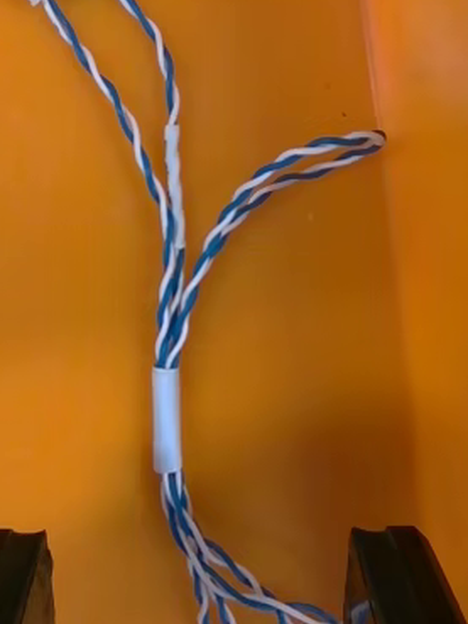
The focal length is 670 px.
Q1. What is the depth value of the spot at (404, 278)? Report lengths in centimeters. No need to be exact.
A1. I'd say 14 centimeters.

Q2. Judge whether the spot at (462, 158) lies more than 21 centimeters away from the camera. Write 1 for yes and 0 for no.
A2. 0

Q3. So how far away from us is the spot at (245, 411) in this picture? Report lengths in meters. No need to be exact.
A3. I'd say 0.14 meters.

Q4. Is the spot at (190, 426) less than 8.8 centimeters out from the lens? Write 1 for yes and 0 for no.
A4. 0

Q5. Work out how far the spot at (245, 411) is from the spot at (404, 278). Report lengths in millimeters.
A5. I get 42 millimeters.

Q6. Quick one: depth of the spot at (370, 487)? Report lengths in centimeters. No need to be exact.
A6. Roughly 15 centimeters.

